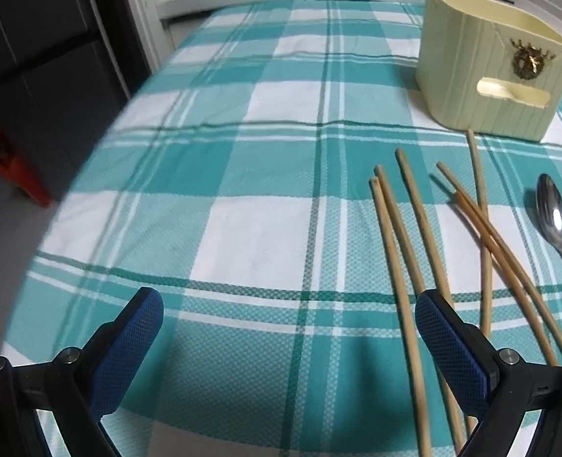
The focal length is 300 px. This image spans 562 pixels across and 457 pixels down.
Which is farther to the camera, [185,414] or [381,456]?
[185,414]

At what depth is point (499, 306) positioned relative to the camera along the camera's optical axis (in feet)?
0.522

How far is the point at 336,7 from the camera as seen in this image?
1.677 feet

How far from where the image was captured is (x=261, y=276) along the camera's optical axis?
0.196 m

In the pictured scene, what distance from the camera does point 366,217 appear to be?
21.3 cm

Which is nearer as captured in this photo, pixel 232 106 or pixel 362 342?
pixel 362 342

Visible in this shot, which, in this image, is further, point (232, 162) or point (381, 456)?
point (232, 162)

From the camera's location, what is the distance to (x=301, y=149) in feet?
0.856

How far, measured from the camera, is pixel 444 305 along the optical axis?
9.3 cm

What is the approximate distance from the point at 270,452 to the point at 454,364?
11.4cm

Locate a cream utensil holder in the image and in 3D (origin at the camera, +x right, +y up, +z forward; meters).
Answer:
(493,77), at (0.195, 0.134, 0.199)

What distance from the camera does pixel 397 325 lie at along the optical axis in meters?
0.167

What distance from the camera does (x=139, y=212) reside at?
0.239 metres

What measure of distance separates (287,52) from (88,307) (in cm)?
40.4

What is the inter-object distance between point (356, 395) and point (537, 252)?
0.582 ft

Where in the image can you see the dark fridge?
[20,28]

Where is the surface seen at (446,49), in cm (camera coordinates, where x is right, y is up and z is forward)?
(15.3, 16.2, 21.0)

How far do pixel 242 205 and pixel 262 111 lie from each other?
12.7 centimetres

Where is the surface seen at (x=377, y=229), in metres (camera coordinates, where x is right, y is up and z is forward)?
(0.068, -0.001, 0.206)
